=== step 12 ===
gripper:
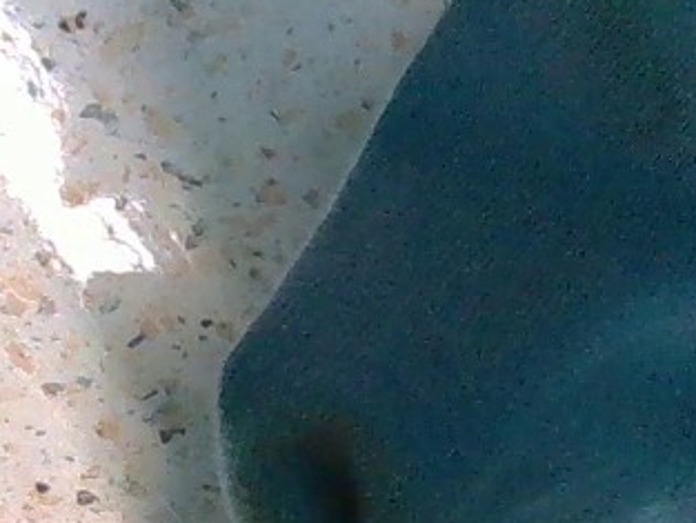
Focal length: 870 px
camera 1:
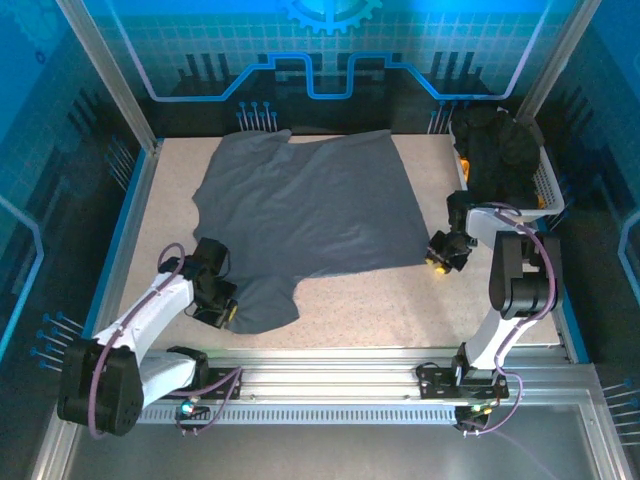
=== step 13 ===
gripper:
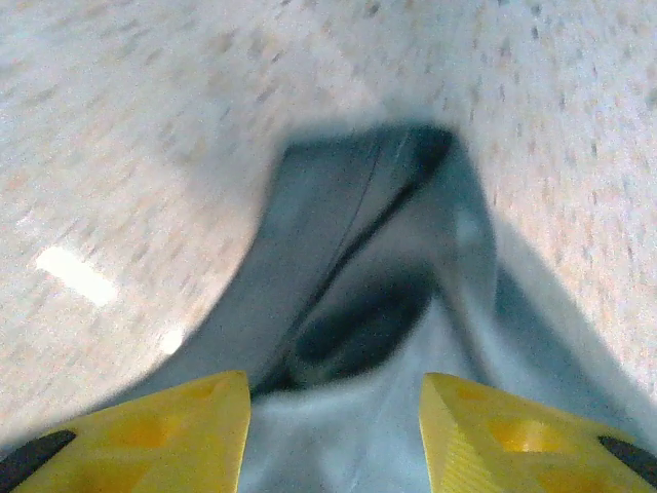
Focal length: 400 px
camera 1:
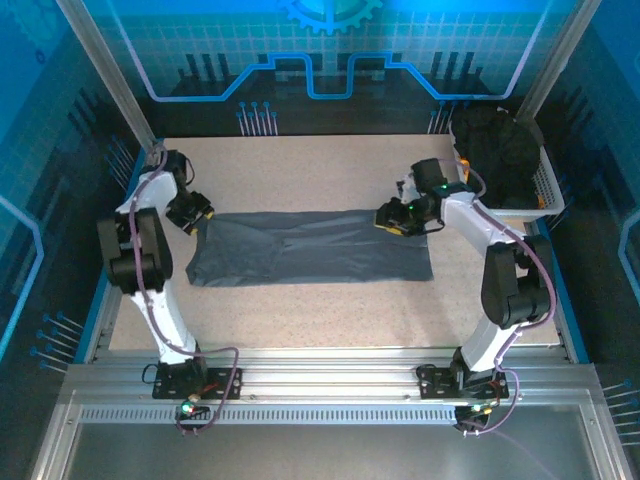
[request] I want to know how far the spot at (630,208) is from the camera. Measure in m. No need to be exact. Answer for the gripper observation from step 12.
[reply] Approx. 0.10 metres.
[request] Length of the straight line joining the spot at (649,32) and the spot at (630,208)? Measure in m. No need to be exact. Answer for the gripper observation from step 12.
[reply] Approx. 0.02 metres.
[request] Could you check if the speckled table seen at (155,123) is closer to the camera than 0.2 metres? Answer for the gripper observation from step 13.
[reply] Yep.
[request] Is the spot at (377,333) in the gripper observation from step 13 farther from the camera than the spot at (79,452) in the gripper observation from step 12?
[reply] Yep.
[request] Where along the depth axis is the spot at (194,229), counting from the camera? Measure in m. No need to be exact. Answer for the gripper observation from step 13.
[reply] Approx. 0.12 metres.
